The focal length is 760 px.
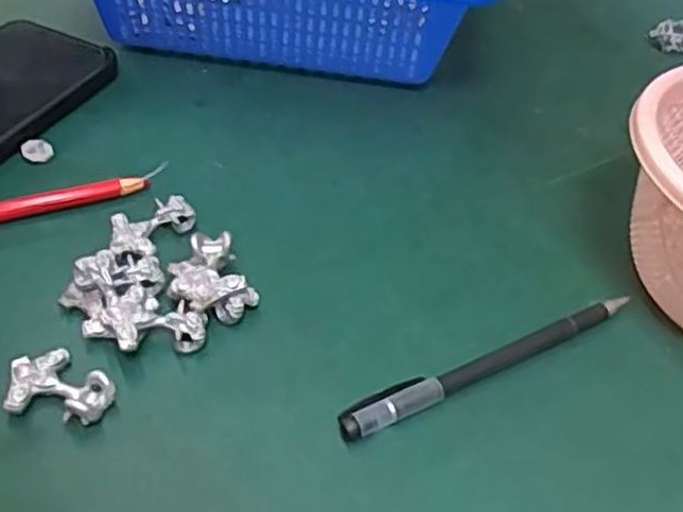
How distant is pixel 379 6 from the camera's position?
1.375 ft

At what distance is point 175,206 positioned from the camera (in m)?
0.36

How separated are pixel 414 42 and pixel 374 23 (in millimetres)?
28

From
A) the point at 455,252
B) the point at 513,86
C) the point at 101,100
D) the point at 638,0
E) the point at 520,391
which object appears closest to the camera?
the point at 520,391

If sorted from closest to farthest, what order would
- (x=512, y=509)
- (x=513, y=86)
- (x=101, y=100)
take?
(x=512, y=509) → (x=101, y=100) → (x=513, y=86)

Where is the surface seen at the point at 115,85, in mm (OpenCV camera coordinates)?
(-131, -99, 438)

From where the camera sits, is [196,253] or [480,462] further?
[196,253]

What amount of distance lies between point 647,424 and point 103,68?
336 mm

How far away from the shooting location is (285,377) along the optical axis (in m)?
0.32

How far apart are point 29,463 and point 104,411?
30 mm

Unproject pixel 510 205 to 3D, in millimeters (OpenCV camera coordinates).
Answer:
(94, -29, 420)

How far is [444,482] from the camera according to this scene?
0.30 m

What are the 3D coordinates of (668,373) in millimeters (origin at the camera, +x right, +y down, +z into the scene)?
(145, 51, 341)

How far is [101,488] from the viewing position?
0.28 metres

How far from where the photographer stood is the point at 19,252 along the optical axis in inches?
13.77

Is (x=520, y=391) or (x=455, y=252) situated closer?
(x=520, y=391)

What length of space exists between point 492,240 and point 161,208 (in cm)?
16.8

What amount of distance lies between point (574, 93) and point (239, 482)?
1.122 feet

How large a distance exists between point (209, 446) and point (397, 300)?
0.360ft

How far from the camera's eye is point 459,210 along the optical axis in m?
0.41

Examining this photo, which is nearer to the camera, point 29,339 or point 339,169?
point 29,339

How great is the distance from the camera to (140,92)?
0.44m

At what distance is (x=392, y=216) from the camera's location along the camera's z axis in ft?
1.31
